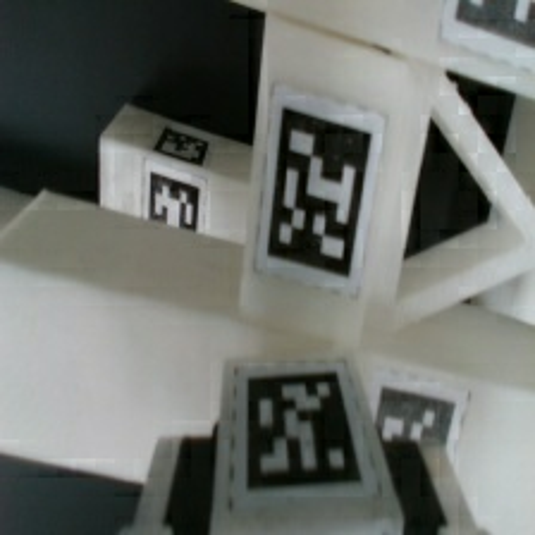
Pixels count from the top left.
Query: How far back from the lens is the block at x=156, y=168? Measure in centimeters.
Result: 15.5
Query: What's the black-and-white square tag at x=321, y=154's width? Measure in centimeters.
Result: 2.5
